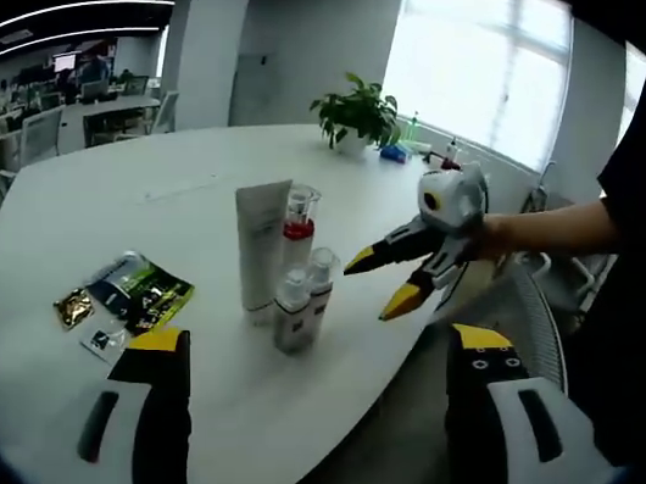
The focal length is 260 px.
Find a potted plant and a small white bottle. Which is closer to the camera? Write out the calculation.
Potted plant: at (358, 118), depth ≈ 97.6 cm
Small white bottle: at (291, 307), depth ≈ 23.1 cm
Depths: 23.1 < 97.6
Closer to the camera: small white bottle
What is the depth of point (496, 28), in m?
1.443
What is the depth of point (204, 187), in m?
0.597
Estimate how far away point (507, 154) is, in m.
1.794
